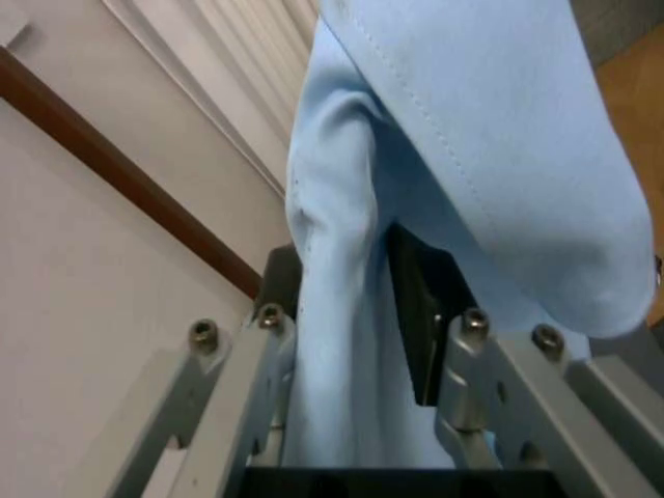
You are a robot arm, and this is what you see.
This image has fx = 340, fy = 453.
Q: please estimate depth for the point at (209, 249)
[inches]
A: It's about 31.4 inches away.
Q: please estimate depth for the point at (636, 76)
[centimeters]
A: 113.7 centimeters or so.
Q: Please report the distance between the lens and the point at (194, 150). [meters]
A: Somewhere near 0.959 meters.
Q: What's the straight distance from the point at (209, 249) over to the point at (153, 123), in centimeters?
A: About 31.9 centimeters, straight-line.
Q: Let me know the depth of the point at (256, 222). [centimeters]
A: I'd say 110.5 centimeters.
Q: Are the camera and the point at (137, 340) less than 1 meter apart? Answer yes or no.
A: yes
